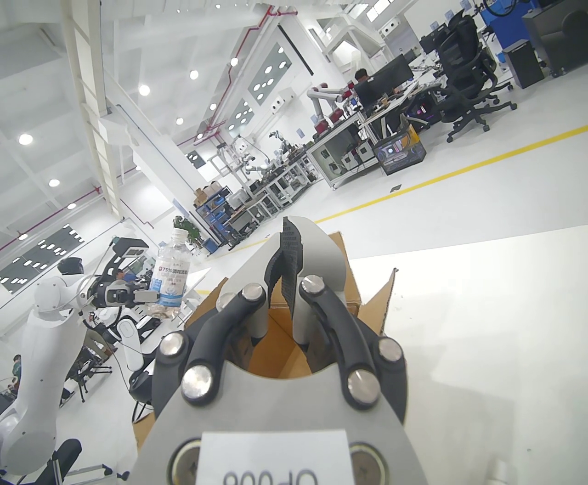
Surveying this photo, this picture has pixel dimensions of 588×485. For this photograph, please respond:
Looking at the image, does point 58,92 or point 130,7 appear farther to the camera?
point 58,92

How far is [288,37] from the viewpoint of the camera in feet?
18.894

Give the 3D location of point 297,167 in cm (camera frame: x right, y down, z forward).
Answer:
(35.3, -184.2, 585.8)

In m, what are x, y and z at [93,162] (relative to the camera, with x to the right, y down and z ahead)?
(-6.276, -2.465, 7.081)

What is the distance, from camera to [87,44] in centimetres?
364.7

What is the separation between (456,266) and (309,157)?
3.904 m

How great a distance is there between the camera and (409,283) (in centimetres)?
52.1

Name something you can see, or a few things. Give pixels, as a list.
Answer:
- box [351, 279]

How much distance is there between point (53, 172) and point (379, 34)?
10478 millimetres

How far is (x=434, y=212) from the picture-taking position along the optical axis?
1.687 metres

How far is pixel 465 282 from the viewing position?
16.72 inches

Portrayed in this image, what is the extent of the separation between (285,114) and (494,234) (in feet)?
22.288

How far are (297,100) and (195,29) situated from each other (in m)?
2.999

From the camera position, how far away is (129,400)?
7.882 ft

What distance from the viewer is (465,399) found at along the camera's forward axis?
0.287 metres

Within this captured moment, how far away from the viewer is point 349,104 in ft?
10.096

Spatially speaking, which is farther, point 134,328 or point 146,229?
point 146,229

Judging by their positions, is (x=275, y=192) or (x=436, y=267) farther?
(x=275, y=192)
